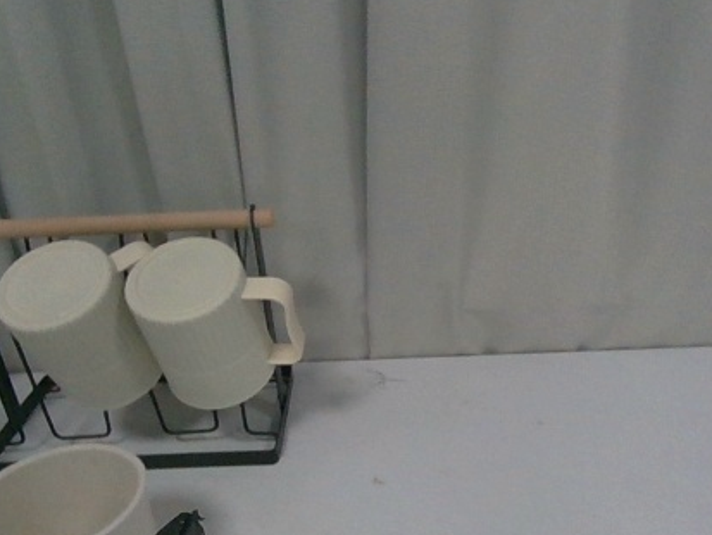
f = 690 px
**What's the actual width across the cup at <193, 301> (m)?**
Roughly 0.095 metres.

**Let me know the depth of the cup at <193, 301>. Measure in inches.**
Roughly 16.5 inches.

